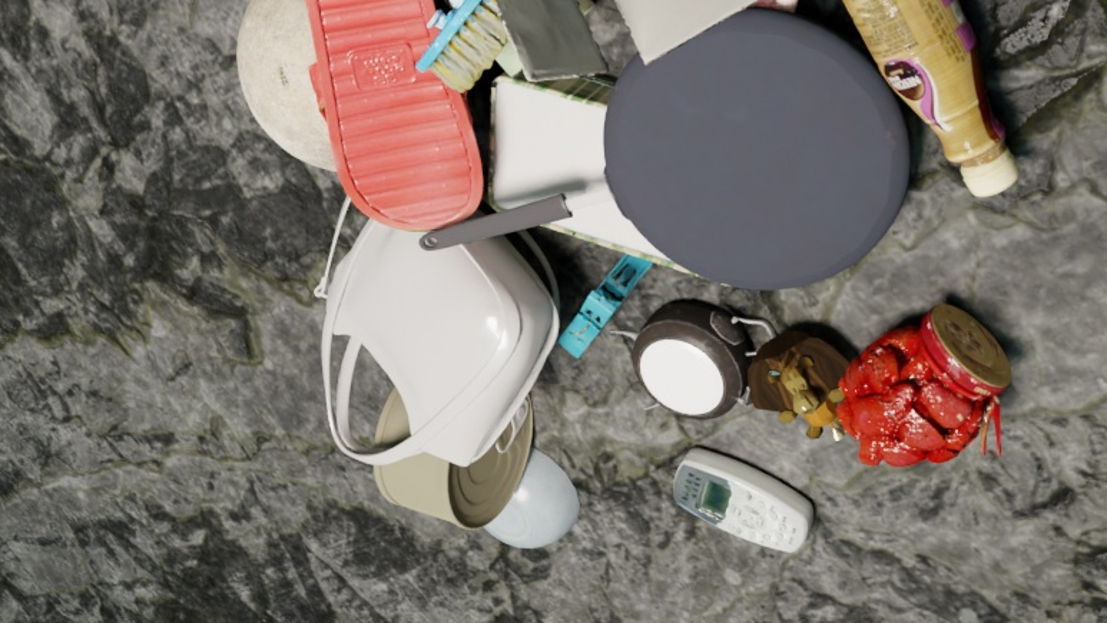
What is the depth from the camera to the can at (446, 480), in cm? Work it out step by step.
Opposite edges: (375, 435), (534, 435)
Physical size across the line of sight ~ 13.1 cm
Size in the image = 534 - 375 = 159 px
Focal length ~ 1310 px
Distance = focal length * physical size / size in the image = 1310 * 13.1 / 159 = 107.9 cm
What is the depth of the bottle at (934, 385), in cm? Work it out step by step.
Opposite edges: (838, 384), (1010, 384)
Physical size across the line of sight ~ 11.7 cm
Size in the image = 1010 - 838 = 172 px
Distance = focal length * physical size / size in the image = 1310 * 11.7 / 172 = 89.1 cm
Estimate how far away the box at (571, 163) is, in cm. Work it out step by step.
Opposite edges: (494, 79), (689, 272)
Physical size across the line of sight ~ 19.3 cm
Size in the image = sqrt((689 - 494)**2 + (272 - 79)**2) = 274 px
Distance = focal length * physical size / size in the image = 1310 * 19.3 / 274 = 92.3 cm
